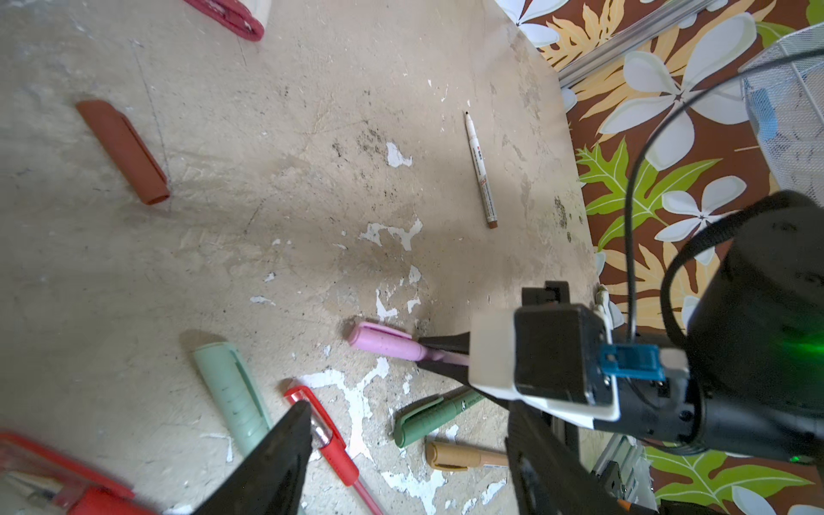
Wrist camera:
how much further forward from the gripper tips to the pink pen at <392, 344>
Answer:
Around 89 mm
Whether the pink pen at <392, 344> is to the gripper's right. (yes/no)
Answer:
No
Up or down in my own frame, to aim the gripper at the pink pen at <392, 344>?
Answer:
Down
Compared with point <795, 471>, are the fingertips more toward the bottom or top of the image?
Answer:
Top
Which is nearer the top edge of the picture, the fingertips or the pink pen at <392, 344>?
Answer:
The pink pen at <392, 344>
